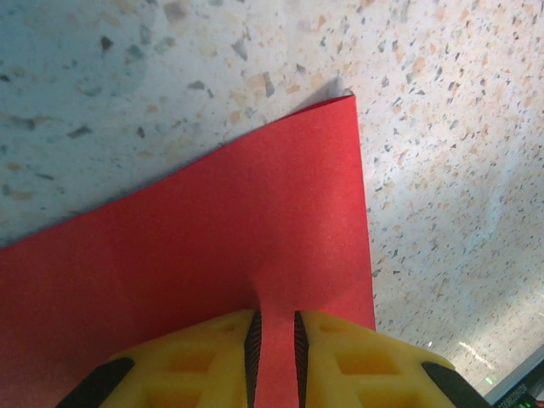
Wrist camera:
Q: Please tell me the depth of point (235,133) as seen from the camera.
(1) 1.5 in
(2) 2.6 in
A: 2
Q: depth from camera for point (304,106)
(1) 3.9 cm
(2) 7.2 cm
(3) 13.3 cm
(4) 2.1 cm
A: 2
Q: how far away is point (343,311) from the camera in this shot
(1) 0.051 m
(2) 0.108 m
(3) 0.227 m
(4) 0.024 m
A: 2
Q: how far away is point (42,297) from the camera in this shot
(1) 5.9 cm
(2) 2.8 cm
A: 1
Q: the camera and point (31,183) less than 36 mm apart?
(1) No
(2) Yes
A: 1
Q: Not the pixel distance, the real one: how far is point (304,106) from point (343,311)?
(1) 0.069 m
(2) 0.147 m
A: 1
